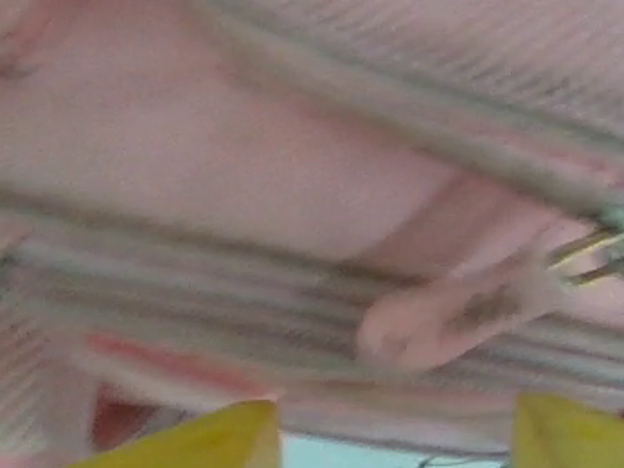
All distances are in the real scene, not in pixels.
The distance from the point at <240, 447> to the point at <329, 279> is 26 mm.
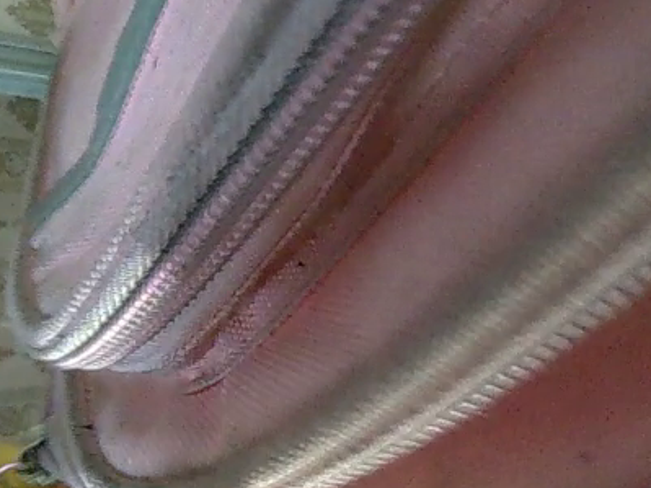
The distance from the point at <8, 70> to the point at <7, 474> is 732 mm.
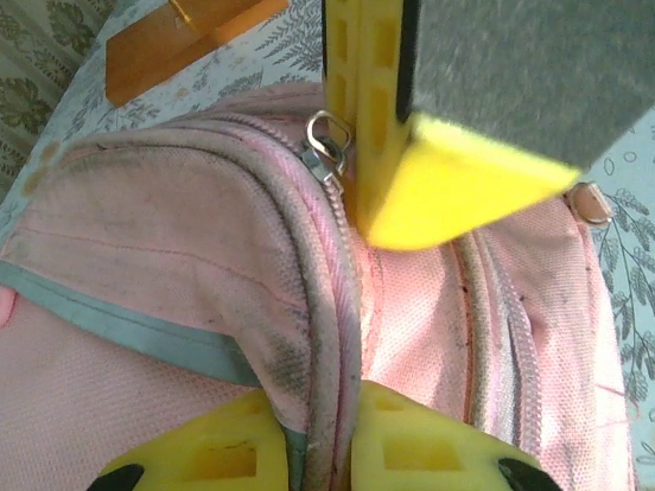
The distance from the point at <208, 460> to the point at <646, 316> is 212 mm.
